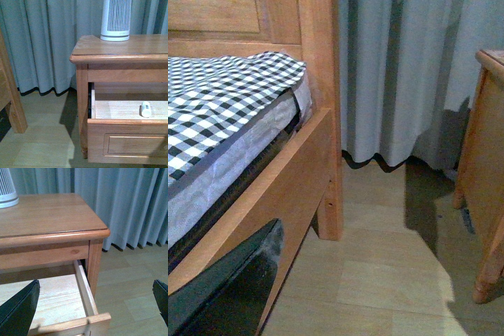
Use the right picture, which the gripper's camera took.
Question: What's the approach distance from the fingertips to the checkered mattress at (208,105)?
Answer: The checkered mattress at (208,105): 20.6 centimetres.

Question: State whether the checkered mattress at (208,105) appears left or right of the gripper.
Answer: Pretty sure it's left.

